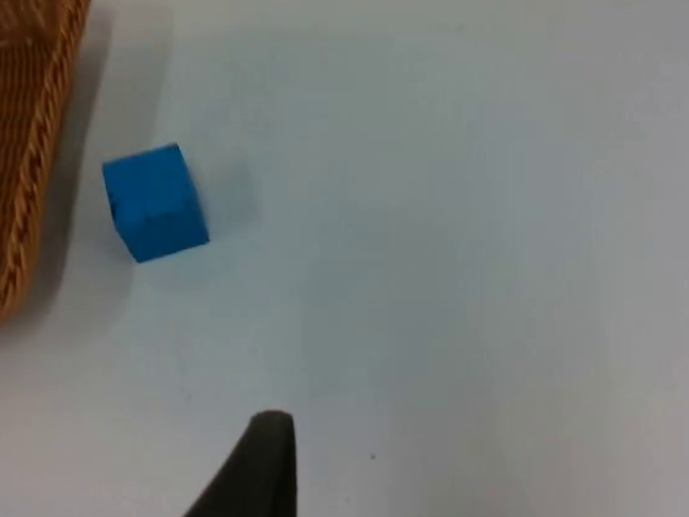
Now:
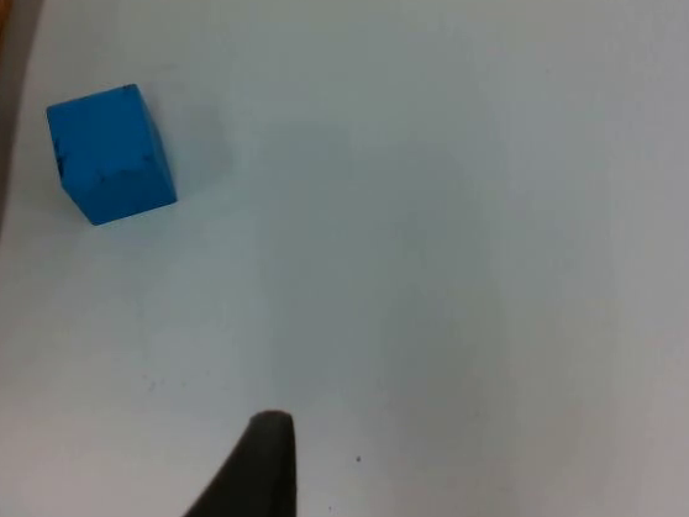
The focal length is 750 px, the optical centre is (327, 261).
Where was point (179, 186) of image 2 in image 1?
[212, 230]
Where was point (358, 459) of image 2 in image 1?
[372, 456]
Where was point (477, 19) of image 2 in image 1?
[466, 90]
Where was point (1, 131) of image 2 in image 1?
[64, 187]
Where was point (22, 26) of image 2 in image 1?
[83, 102]
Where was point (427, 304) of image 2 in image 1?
[426, 324]
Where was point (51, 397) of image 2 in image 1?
[102, 405]
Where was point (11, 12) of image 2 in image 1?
[74, 91]
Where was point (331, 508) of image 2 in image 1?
[343, 497]
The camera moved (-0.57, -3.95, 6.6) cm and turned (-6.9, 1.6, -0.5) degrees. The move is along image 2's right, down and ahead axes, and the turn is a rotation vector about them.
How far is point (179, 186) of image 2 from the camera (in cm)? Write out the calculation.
Match in image 1: (212, 230)
Lens distortion: small
Corrected for the turn = (212, 230) rotated by (6.9, -1.6, 0.5) degrees = (190, 137)
Disparity in y = 137 - 186 = -49 px
Pixels from centre = 137 - 261 = -124 px
Depth = (focal length * move down - pixels from centre * move ahead) / disparity = (750 * (-3.95) - (-124) * 6.6) / (-49) = (-2962.5 - (-818.4)) / (-49) = -2144.1 / (-49) = 43.8 cm
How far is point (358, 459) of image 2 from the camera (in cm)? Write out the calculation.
Match in image 1: (372, 456)
Lens distortion: small
Corrected for the turn = (372, 456) rotated by (6.9, -1.6, 0.5) degrees = (349, 362)
Disparity in y = 362 - 459 = -97 px
Pixels from centre = 362 - 261 = 101 px
Depth = (focal length * move down - pixels from centre * move ahead) / disparity = (750 * (-3.95) - 101 * 6.6) / (-97) = (-2962.5 - 666.6) / (-97) = -3629.1 / (-97) = 37.4 cm
